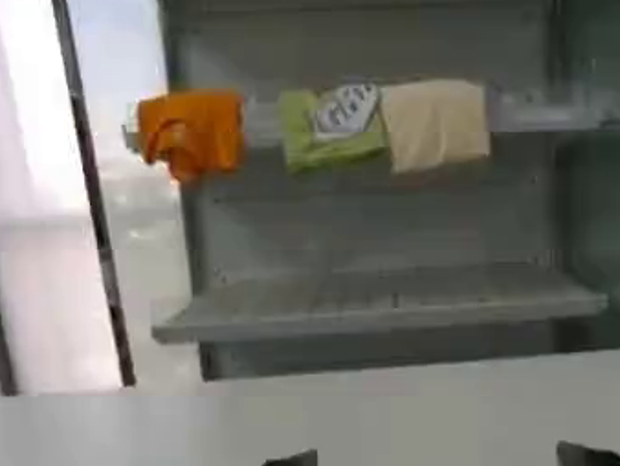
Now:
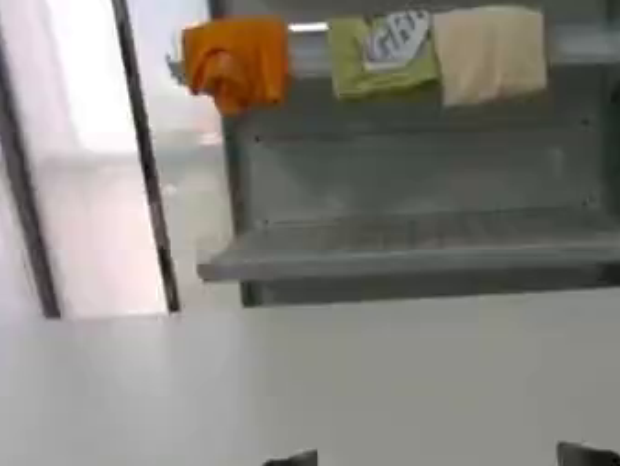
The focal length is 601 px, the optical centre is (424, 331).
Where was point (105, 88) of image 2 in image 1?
[64, 151]
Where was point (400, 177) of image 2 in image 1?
[356, 235]
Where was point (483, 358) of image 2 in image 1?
[412, 436]
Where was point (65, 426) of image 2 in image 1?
out of view
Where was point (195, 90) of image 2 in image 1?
[149, 160]
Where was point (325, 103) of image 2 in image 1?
[278, 171]
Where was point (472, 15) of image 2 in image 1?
[418, 89]
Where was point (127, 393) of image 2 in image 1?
out of view
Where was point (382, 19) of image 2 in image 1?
[332, 92]
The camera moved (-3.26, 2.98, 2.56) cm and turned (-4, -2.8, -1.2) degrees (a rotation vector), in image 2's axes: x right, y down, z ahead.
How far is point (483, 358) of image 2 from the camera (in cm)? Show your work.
Same point in image 1: (412, 436)
Lens distortion: small
With the camera's turn undone = (412, 436) rotated by (4, 2.8, 1.2) degrees = (440, 393)
Disparity in x = 440 - 483 = -43 px
Pixels from centre = 440 - 424 = 16 px
Depth = (focal length · move right - pixels from centre · move ahead) / disparity = (601 · (-3.26) - 16 · 2.56) / (-43) = (-1959.26 - 40.96) / (-43) = -2000.22 / (-43) = 46.5 cm
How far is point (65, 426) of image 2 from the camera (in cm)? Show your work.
Same point in image 1: out of view, so can't triangulate
Depth ≈ 38.5 cm
